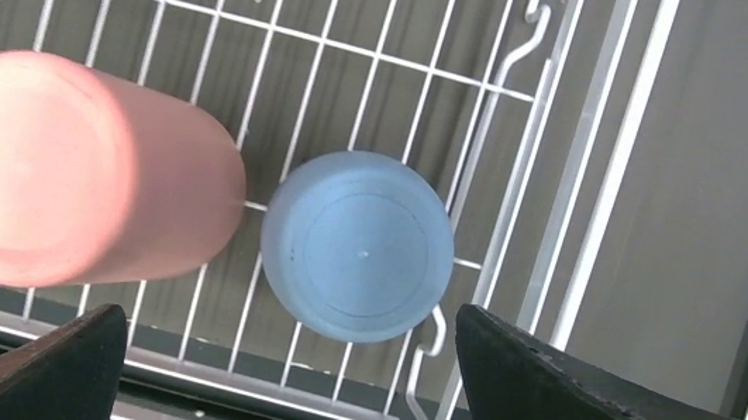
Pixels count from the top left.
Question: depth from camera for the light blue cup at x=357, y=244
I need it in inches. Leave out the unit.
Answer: 6.3

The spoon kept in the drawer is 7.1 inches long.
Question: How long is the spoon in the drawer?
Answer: 7.1 inches

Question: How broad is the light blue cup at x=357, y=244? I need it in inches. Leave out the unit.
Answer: 2.3

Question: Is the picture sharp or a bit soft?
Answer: It's a bit soft, with fine detail looking slightly blurred.

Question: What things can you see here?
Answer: A pink cup, a blue cup, a white wire rack and dark gripper fingers.

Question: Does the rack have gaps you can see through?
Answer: Yes, between the wires.

